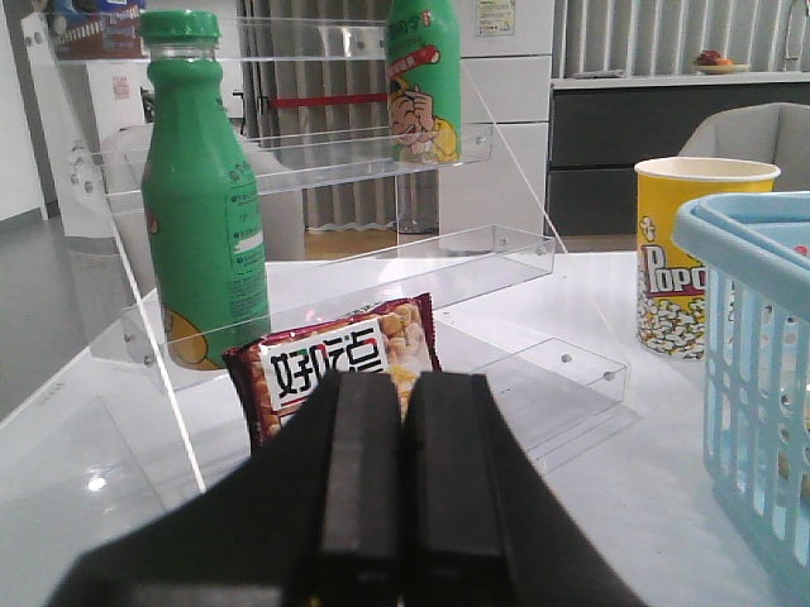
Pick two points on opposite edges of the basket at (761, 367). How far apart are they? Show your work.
Actual size ≈ 20.9 cm
Edges: (741, 192), (741, 534)
Size in the image = 534 − 192 = 342 px
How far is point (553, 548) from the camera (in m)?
0.072
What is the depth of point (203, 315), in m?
0.371
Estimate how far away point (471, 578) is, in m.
0.070
